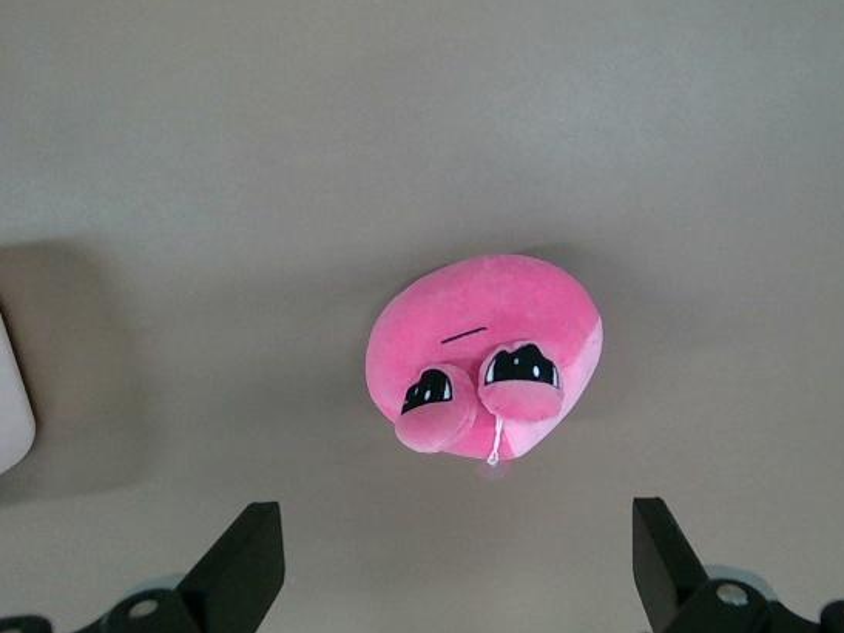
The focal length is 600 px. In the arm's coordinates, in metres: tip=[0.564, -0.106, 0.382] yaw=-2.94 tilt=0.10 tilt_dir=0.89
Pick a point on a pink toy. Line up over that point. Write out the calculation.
Pink toy: pixel (485, 352)
Spot straight below the gripper: (506, 310)
Offset right in the image ≈ -0.014 m
Offset up in the image ≈ -0.026 m
Image right, in the arm's axes = (cos(yaw), sin(yaw)) = (cos(-2.94), sin(-2.94)) = (-0.980, -0.200)
Image up, in the arm's axes = (-sin(yaw), cos(yaw)) = (0.200, -0.980)
Move = offset right × image right + offset up × image up = -0.014 × (-0.980, -0.200) + (-0.026) × (0.200, -0.980) = (0.009, 0.028) m
Target = tip + move = (0.564, -0.106) + (0.009, 0.028) = (0.573, -0.078) m
Length of the move = √(0.009² + 0.028²) = 0.029 m
Lined up before moving (within 0.02 m)? 0.029 ≥ 0.02, so no
